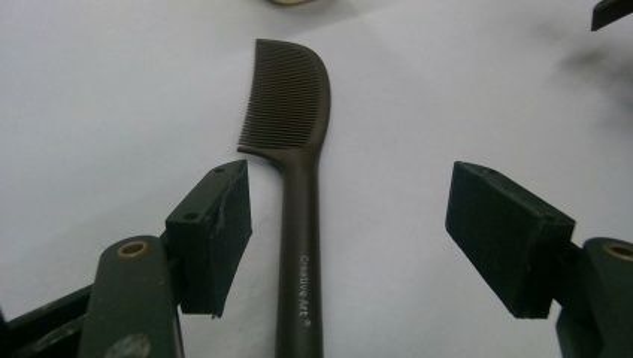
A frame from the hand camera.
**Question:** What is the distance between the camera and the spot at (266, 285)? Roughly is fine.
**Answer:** 149 mm.

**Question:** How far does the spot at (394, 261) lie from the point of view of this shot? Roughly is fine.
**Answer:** 170 mm.

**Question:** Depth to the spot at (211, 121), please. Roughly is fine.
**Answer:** 189 mm.

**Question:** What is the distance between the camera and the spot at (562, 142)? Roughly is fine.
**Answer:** 257 mm.

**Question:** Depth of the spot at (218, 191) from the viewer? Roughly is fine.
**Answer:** 83 mm.

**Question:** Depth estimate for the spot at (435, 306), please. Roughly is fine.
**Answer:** 162 mm.

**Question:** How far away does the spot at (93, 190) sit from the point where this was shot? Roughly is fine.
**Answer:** 153 mm.

